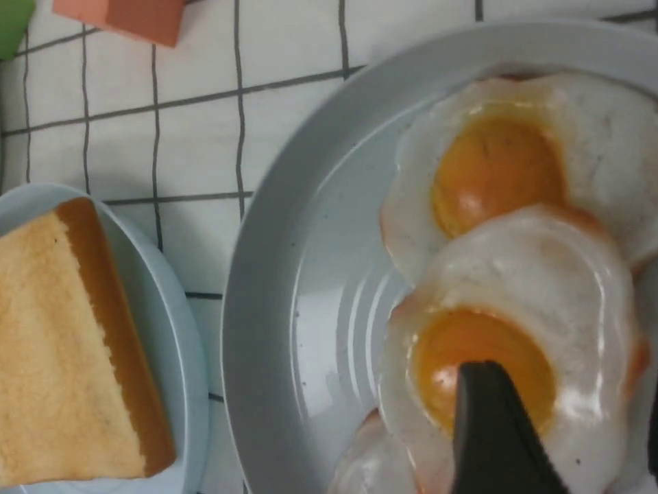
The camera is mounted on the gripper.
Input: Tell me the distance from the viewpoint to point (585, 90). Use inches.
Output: 6 inches
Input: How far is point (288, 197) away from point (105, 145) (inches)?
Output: 5 inches
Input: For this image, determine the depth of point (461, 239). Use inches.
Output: 7 inches
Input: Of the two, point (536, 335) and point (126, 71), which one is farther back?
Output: point (126, 71)
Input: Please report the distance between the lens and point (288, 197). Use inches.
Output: 8 inches
